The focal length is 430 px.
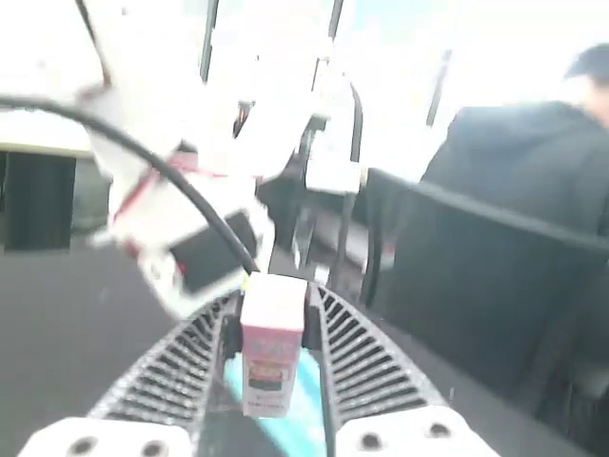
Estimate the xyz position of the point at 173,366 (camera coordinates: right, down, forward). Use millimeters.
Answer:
(-27, 31, 92)

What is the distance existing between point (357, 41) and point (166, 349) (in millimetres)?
3655

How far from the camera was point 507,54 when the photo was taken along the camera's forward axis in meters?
2.54

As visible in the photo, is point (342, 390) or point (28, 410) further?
point (28, 410)

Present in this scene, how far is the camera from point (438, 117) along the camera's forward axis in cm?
291.3

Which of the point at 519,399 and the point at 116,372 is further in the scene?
the point at 519,399

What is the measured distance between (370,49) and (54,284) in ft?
10.64

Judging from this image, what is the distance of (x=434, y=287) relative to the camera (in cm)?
76.6

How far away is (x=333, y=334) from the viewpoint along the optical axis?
0.338 ft

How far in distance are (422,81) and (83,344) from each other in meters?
2.98

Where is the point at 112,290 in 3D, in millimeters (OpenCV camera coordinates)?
(-226, 82, 527)

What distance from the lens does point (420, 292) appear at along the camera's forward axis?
0.80 metres

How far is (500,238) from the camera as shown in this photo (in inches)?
26.33

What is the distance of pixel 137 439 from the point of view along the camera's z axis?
0.07 metres

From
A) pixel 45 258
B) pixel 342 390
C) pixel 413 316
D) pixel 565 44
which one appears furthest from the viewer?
pixel 565 44

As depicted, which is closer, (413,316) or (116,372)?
(116,372)

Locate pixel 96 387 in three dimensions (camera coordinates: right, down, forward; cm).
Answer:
(-17.5, 14.2, 37.4)

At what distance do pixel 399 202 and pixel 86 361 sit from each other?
60.5 centimetres

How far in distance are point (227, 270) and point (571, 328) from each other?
65.2 centimetres

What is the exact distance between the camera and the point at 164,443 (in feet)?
0.23

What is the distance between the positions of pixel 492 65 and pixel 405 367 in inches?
115.65

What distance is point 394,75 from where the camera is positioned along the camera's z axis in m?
3.16

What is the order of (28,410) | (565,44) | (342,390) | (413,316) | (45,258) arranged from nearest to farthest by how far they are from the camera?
1. (342,390)
2. (28,410)
3. (45,258)
4. (413,316)
5. (565,44)
